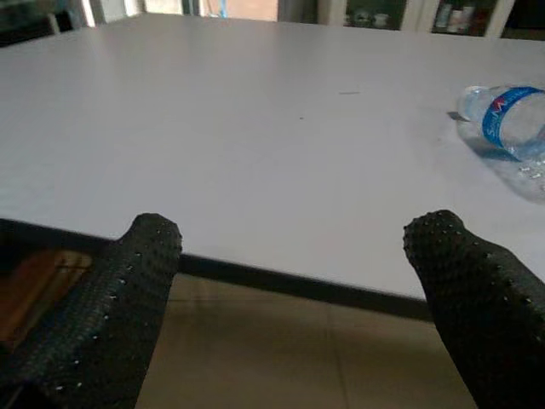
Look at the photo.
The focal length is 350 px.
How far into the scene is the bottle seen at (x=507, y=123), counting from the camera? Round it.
About 0.30 m from the camera.
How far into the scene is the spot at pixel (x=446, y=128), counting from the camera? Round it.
About 0.37 m from the camera.
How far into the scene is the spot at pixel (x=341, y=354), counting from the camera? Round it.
About 0.85 m from the camera.
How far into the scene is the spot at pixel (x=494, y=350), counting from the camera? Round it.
About 0.07 m from the camera.
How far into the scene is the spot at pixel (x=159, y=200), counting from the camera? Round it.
About 0.26 m from the camera.
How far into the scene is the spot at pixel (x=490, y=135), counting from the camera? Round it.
About 0.32 m from the camera.
